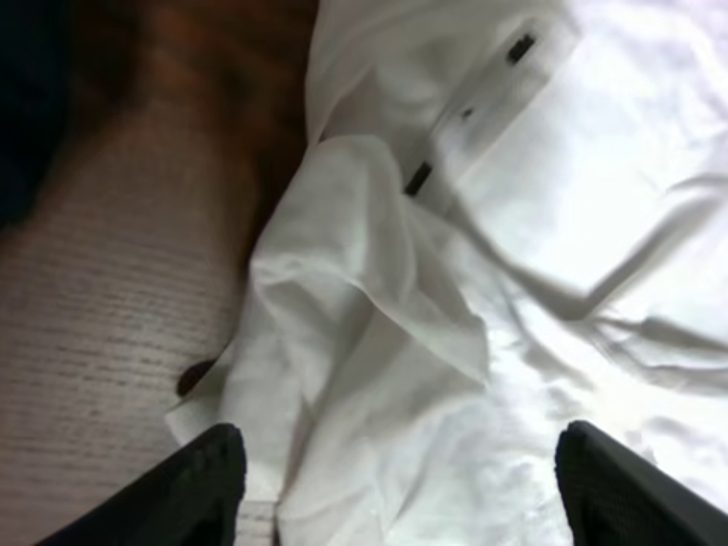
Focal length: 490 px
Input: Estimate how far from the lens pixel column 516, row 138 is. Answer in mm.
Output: 176
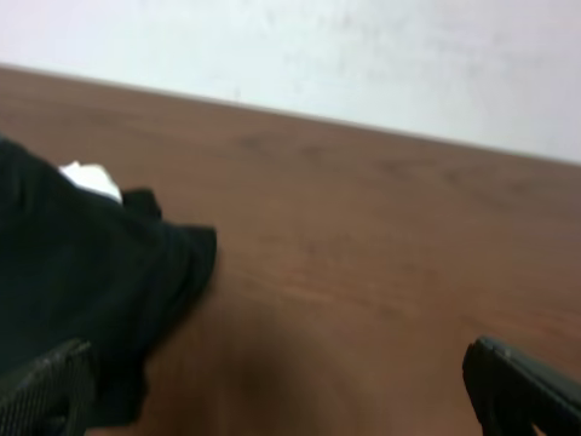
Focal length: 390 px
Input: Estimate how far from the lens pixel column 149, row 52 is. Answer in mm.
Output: 554
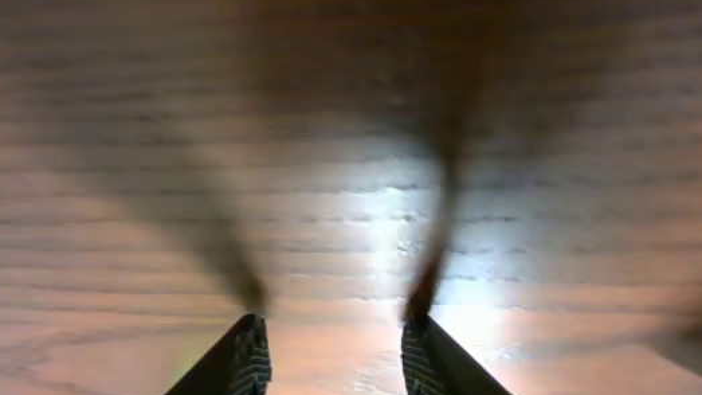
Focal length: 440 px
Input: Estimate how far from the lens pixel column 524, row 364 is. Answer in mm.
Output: 106
